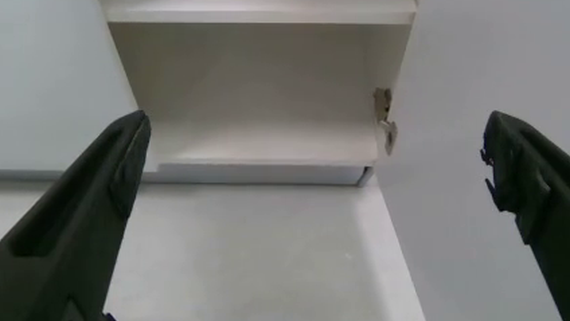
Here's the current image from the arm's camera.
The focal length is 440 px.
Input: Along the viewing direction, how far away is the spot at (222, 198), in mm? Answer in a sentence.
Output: From the viewpoint of this photo, the spot at (222, 198) is 799 mm away.
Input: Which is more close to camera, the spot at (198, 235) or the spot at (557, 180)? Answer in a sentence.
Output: Looking at the spot at (198, 235) and the spot at (557, 180), the camera sits closer to the spot at (557, 180).
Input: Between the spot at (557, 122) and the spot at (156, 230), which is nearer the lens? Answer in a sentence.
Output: Of the spot at (156, 230) and the spot at (557, 122), the shallower in depth is the spot at (557, 122).
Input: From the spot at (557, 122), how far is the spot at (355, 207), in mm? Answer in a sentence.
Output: The spot at (557, 122) and the spot at (355, 207) sit about 518 mm from each other.
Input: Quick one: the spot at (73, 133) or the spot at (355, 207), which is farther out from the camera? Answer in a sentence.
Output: Ranking the spot at (355, 207) and the spot at (73, 133) by depth, the farther comes out as the spot at (355, 207).
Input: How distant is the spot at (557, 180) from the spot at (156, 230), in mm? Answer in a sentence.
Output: A straight line from the spot at (156, 230) to the spot at (557, 180) would be 740 mm long.
